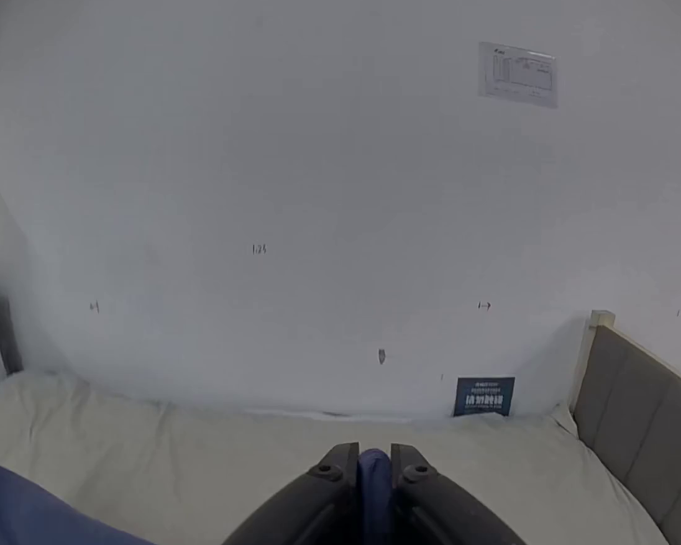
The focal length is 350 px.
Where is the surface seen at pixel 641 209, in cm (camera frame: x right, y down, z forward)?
(88.2, -20.8, 77.8)

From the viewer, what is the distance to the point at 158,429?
826 millimetres

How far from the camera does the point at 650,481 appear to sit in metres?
0.42

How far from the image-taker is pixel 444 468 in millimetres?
698

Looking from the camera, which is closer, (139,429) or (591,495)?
(591,495)

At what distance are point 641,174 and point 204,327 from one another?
1.38 meters

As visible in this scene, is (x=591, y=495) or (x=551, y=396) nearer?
(x=591, y=495)

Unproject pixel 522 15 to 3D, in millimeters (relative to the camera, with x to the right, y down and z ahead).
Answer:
(477, -733, 729)

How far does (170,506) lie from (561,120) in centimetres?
131.8

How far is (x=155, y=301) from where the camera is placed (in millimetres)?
1004

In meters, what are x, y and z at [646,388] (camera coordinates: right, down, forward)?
(0.635, 0.237, 0.519)

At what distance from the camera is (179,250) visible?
0.96m

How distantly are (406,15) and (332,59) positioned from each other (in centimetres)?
23.5

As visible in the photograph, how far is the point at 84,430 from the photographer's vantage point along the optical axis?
754mm

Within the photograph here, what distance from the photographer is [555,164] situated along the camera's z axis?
0.80 metres

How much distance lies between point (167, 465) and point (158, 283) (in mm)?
531

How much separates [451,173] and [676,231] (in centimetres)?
79.1

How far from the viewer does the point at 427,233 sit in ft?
2.88

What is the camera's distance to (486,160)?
2.702 ft

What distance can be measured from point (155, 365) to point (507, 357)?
43.35 inches

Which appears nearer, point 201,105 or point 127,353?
point 201,105
